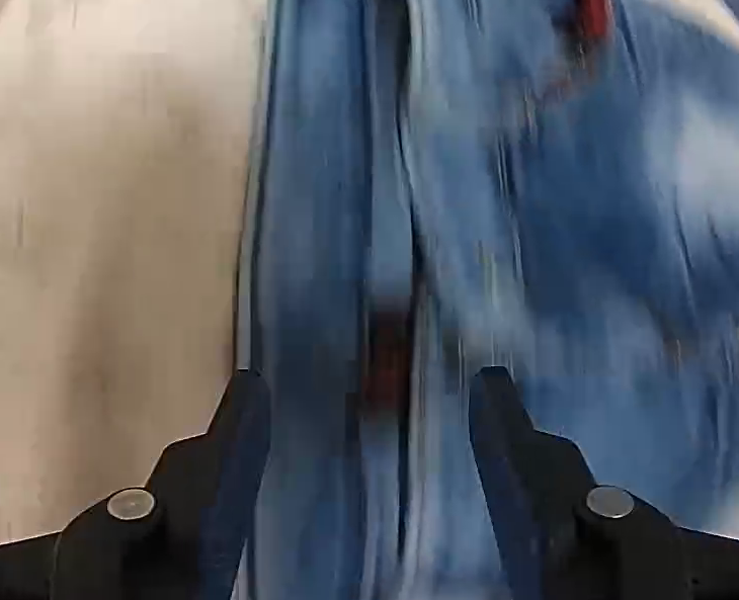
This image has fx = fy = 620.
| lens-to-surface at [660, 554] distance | 6.9cm |
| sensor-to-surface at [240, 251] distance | 20.3cm |
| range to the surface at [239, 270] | 20.2cm |
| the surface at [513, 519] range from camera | 8.9cm |
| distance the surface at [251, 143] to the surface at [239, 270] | 4.5cm |
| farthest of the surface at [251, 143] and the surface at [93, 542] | The surface at [251, 143] |
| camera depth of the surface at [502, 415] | 10.2cm |
